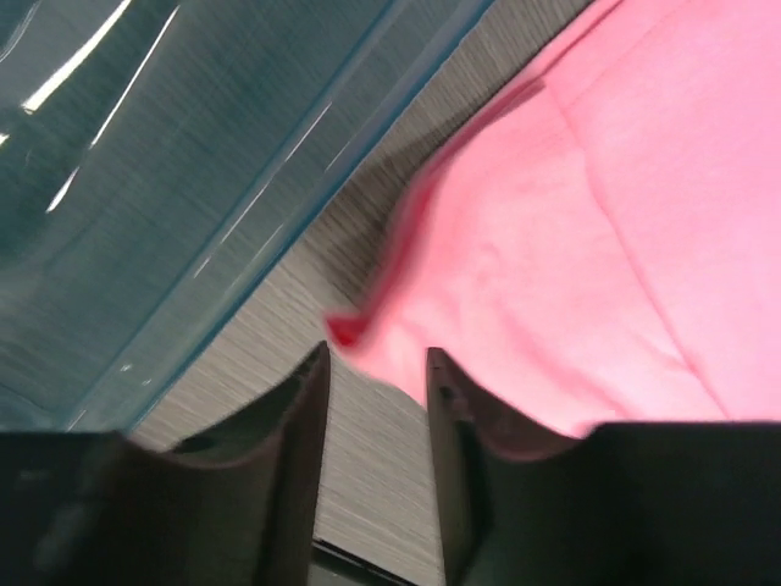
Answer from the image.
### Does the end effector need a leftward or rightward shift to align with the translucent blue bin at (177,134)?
Relative to the end effector, the translucent blue bin falls on the left.

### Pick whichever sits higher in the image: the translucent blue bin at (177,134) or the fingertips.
In the image, the translucent blue bin at (177,134) appears higher than the fingertips.

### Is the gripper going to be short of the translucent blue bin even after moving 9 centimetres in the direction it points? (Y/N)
N

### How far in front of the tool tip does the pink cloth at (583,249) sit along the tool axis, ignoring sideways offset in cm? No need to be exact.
In the gripper's forward direction, the gap from the tips to the pink cloth measures 7 centimetres.

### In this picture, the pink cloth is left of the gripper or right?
With the gripper as reference, the pink cloth sits to the right.

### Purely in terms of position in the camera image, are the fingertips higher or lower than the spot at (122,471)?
In the camera image, the fingertips appear higher than the spot at (122,471).

